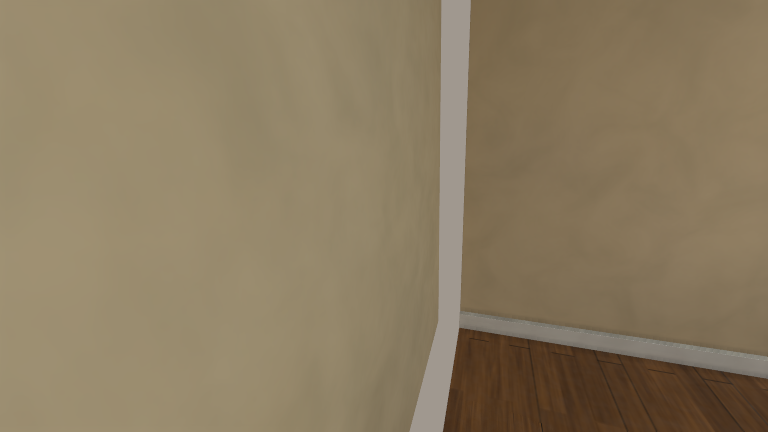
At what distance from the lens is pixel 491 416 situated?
1620 mm

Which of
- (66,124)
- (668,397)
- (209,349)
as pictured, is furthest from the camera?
(668,397)

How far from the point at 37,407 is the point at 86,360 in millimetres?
37

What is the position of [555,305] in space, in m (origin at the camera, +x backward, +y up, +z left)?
(-2.061, -0.596, -1.143)

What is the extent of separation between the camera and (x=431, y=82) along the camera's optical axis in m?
1.597

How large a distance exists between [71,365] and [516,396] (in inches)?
78.28

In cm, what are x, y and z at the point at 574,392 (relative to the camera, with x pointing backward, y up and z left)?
(-173.4, -98.9, -106.8)

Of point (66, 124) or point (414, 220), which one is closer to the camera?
point (66, 124)

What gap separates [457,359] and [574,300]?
2.795 ft

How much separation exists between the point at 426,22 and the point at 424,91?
0.300 metres

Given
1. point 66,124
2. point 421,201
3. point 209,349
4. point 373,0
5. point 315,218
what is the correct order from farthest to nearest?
point 421,201 → point 373,0 → point 315,218 → point 209,349 → point 66,124

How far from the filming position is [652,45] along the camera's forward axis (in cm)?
151.7

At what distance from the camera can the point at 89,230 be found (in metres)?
0.255

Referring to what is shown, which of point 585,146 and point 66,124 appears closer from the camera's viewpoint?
point 66,124

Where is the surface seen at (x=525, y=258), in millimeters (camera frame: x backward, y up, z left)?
(-2029, -279, -928)

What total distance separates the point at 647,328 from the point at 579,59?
5.462ft

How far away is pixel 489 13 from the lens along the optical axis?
5.536 feet

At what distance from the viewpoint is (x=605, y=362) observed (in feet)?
6.322

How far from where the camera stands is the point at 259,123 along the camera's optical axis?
0.434 metres

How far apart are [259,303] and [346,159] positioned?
37.1 cm

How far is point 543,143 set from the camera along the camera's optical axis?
1.795 meters

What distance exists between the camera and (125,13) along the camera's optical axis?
0.271m

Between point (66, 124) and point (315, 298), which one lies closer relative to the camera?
point (66, 124)
